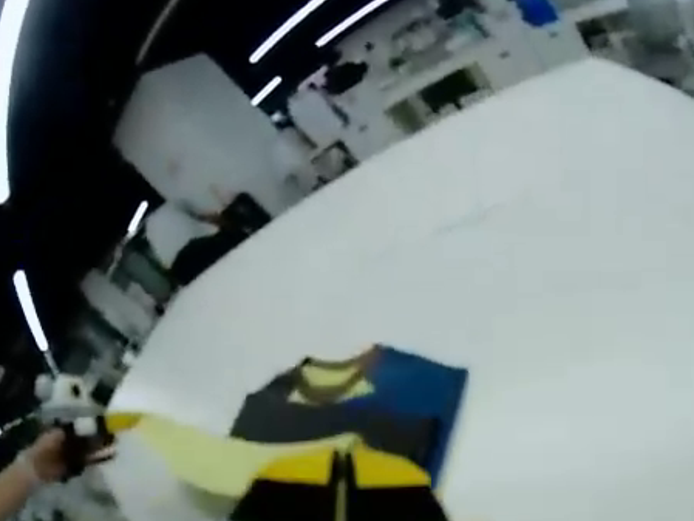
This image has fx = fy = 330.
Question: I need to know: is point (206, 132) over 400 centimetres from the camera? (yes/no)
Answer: no

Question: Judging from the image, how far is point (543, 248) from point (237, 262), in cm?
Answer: approx. 119.4 centimetres

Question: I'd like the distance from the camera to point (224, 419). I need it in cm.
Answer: approx. 45.8 centimetres

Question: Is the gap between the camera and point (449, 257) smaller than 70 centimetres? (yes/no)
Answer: yes

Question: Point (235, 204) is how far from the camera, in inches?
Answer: approx. 109.6 inches

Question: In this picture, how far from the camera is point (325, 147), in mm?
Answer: approx. 2568 millimetres

